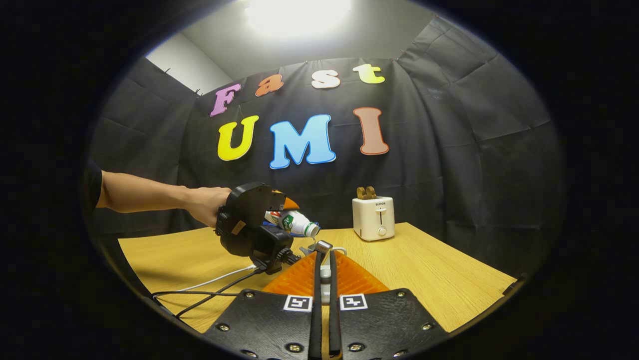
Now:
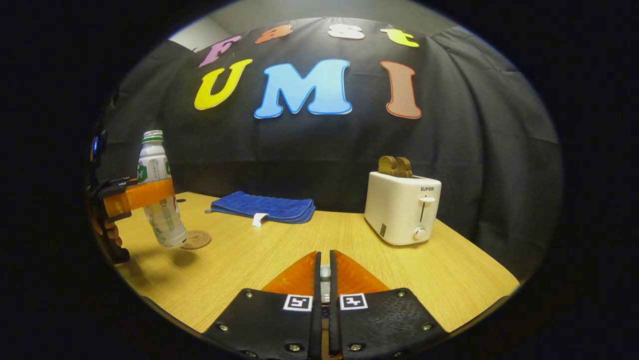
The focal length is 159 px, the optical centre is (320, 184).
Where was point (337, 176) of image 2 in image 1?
[332, 204]
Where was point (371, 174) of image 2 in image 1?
[353, 200]
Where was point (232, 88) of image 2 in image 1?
[249, 144]
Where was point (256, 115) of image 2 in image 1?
[271, 166]
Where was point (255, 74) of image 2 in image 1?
[263, 129]
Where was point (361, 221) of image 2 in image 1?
[351, 230]
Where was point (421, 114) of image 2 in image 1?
[388, 148]
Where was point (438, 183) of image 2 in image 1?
[390, 199]
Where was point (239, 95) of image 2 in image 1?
[255, 148]
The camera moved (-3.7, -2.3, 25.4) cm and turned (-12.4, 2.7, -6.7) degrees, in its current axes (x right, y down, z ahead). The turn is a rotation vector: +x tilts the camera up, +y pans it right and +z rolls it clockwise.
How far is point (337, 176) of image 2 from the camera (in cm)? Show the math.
Same point in image 1: (332, 204)
Lens distortion: small
With the camera's turn undone = (332, 204) rotated by (12.4, -2.7, 6.7) degrees = (324, 170)
Disparity in x = 324 - 337 = -13 px
Pixels from centre = 324 - 320 = 4 px
Depth = (focal length * move right - pixels from centre * move ahead) / disparity = (159 * (-3.7) - 4 * 25.4) / (-13) = (-588.3 - 101.6) / (-13) = -689.9 / (-13) = 53.1 cm
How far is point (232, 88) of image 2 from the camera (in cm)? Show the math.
Same point in image 1: (249, 144)
Lens distortion: too large to triangulate
Estimated depth ≈ 47.5 cm
